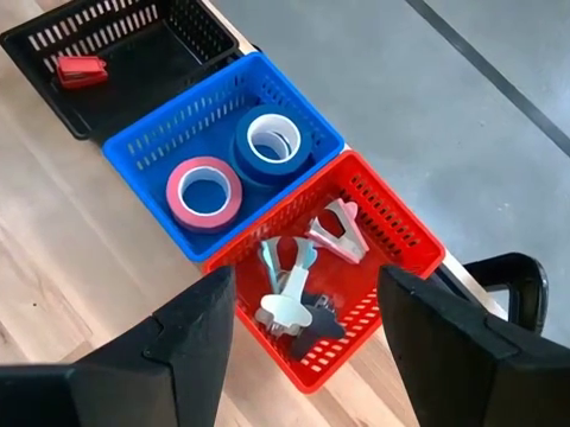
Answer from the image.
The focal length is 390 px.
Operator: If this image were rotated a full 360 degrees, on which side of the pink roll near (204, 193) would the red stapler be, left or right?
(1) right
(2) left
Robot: (2) left
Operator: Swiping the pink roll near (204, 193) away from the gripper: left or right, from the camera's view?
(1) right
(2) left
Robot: (2) left
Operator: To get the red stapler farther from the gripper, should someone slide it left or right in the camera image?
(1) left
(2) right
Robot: (1) left
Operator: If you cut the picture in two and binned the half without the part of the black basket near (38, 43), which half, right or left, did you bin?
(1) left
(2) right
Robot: (2) right
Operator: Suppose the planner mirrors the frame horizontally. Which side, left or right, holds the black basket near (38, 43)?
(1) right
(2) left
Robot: (1) right
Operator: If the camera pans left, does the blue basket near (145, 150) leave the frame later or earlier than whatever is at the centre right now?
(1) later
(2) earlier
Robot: (1) later
